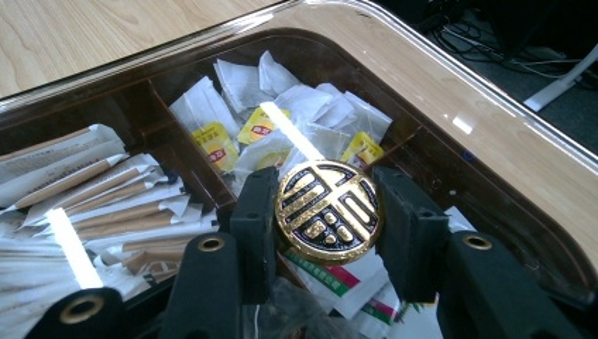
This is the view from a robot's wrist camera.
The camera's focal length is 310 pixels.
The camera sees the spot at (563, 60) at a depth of 1541 mm.
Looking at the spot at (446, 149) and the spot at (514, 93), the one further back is the spot at (514, 93).
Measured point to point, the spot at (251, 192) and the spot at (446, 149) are 150 mm apart.
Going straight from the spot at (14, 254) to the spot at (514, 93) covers 1742 mm.
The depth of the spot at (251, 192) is 85 mm.
